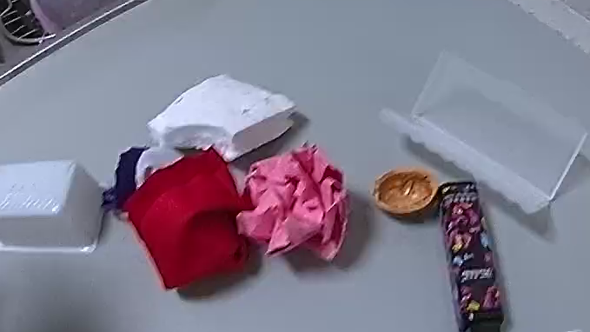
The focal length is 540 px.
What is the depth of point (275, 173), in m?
0.284
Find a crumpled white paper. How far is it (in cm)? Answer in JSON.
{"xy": [222, 116], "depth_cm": 31.7}
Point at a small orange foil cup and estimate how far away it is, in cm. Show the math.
Location: (403, 192)
Edges: (373, 193), (437, 193)
Size in the image = 437 − 373 = 64 px
Real size ≈ 3.7 cm
Distance from the camera = focal length × real size ÷ size in the image = 540 × 3.7 ÷ 64 = 31.2 cm
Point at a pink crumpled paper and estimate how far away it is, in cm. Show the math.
Location: (296, 201)
Edges: (289, 252), (300, 148)
Size in the image = √((300 − 289)² + (252 − 148)²) = 105 px
Real size ≈ 5.4 cm
Distance from the camera = focal length × real size ÷ size in the image = 540 × 5.4 ÷ 105 = 27.8 cm
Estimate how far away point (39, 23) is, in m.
0.504
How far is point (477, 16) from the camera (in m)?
0.408
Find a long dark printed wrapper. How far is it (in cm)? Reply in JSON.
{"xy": [469, 272], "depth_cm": 26.3}
